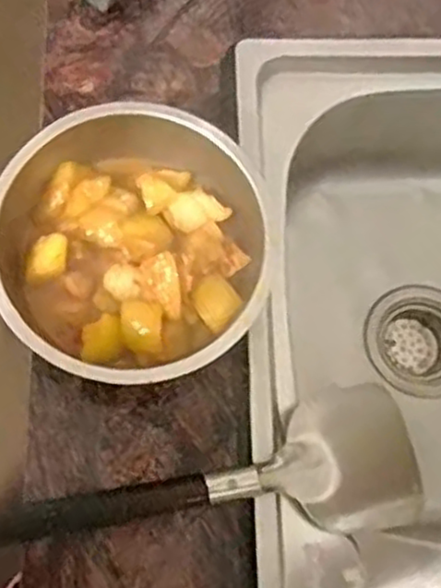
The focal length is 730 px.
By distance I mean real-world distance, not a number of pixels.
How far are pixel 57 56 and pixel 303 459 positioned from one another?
369 millimetres

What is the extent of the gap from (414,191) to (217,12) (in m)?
0.290

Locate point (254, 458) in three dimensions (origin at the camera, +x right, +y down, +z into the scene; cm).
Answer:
(2.2, 11.3, 51.6)

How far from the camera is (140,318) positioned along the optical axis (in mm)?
497

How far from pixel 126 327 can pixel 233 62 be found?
0.811 ft

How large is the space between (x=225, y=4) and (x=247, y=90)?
0.272 feet

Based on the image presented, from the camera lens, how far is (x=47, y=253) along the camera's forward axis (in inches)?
19.36

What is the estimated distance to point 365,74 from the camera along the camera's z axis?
0.617 m

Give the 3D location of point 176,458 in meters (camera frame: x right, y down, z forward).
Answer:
(-0.032, 0.116, 0.525)

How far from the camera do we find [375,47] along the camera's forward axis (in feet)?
2.022

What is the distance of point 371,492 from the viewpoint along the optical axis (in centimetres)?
54.1

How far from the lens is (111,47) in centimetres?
58.7

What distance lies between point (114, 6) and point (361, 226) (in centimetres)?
32.6

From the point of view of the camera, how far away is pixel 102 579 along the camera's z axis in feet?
1.638

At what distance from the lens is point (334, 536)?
1.716 ft

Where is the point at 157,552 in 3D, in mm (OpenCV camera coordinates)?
(-44, 177, 507)

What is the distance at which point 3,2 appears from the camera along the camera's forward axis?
1407 mm

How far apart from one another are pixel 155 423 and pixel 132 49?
29.5 cm
